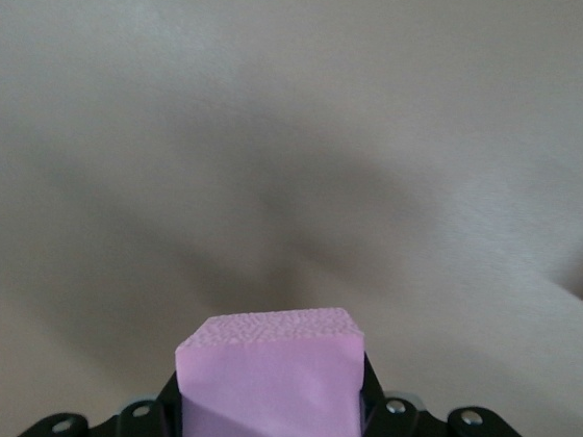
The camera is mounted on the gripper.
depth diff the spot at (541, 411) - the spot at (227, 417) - 5 inches
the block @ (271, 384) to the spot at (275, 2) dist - 10 inches
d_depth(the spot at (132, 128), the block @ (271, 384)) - 8 inches
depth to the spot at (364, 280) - 11 inches
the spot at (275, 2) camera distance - 11 inches
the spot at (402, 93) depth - 10 inches
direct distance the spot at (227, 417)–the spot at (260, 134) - 8 inches
